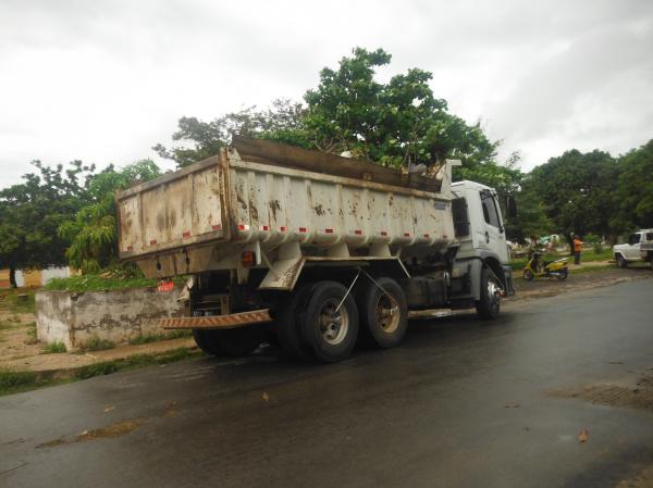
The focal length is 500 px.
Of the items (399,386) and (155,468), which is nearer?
(155,468)

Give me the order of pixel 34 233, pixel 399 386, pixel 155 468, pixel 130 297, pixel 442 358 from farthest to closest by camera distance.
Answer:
pixel 34 233 > pixel 130 297 > pixel 442 358 > pixel 399 386 > pixel 155 468

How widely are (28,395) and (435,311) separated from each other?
30.6ft

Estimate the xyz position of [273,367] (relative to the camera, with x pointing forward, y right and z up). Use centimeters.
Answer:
(665, -70, -164)

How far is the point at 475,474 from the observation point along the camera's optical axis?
113 inches

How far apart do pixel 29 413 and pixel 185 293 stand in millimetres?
2495

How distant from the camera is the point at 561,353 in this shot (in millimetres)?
6020

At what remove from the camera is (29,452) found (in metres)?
3.89

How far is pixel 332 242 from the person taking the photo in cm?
693

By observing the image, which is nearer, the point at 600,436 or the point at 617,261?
the point at 600,436

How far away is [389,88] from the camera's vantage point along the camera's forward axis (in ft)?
50.7

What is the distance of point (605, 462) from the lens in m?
2.94

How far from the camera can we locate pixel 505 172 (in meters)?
16.7

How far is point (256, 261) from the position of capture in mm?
6023

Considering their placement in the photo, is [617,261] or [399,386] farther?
[617,261]

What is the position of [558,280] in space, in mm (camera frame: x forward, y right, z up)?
(18672, 8614, -1372)

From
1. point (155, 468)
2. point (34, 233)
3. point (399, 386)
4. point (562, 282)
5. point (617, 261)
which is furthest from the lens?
point (34, 233)

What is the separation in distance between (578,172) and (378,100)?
3909cm

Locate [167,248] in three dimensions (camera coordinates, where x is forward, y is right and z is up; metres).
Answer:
(6.43, -2.04, -0.06)

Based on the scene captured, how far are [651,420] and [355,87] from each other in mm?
13148

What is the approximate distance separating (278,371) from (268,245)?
161 cm

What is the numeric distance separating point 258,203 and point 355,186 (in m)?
1.79

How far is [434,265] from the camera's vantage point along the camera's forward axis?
374 inches
